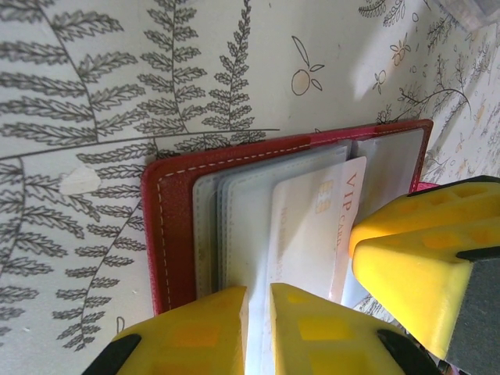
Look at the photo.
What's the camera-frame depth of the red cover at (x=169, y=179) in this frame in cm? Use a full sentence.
By my estimate, the red cover at (x=169, y=179) is 7.0 cm from the camera.
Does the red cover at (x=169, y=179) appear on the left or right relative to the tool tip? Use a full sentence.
The side of the gripper that the red cover at (x=169, y=179) is on is the left.
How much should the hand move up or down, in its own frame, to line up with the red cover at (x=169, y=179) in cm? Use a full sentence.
Aligning the fingers with the red cover at (x=169, y=179), as seen in the wrist camera, takes a vertical move of 4.3 cm up.
